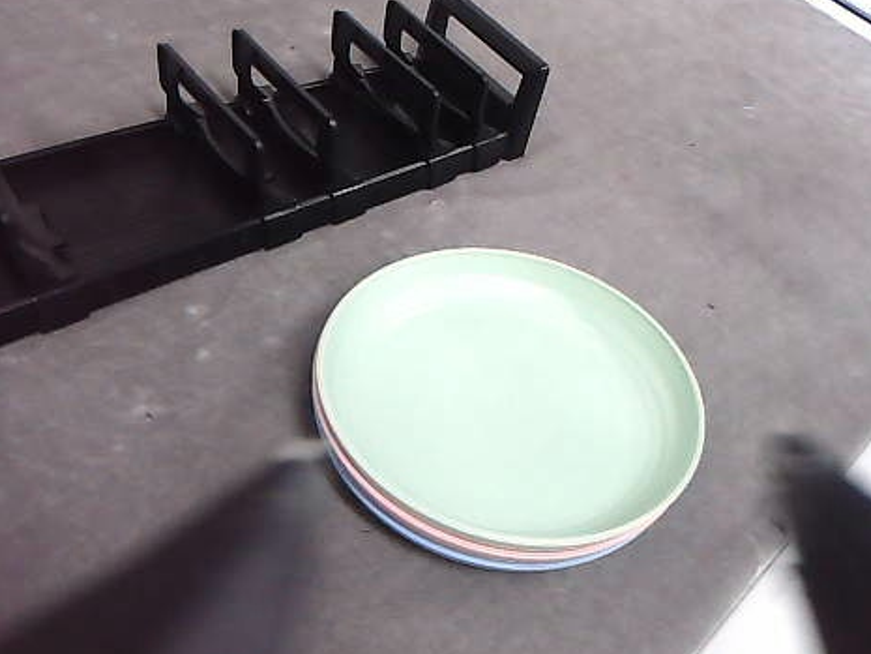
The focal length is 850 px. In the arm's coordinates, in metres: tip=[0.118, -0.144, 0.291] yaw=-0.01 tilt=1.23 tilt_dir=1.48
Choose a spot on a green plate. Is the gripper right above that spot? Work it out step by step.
Green plate: pixel (510, 398)
Spot straight below the gripper: below the picture
Gap right in the picture ≈ 0.038 m
Gap up in the picture ≈ 0.235 m
Picture right, in the arm's axes = (cos(yaw), sin(yaw)) = (cos(-0.01), sin(-0.01)) = (1.000, -0.010)
Picture up, in the arm's axes = (-sin(yaw), cos(yaw)) = (0.010, 1.000)
Move = gap right · picture right + gap up · picture up = 0.038 · (1.000, -0.010) + 0.235 · (0.010, 1.000) = (0.040, 0.235) m
New position = tip + move = (0.118, -0.144) + (0.040, 0.235) = (0.158, 0.091) m
Distance to move = √(0.040² + 0.235²) = 0.238 m
Lined up (within 0.02 m)? 0.238 ≥ 0.02, so no
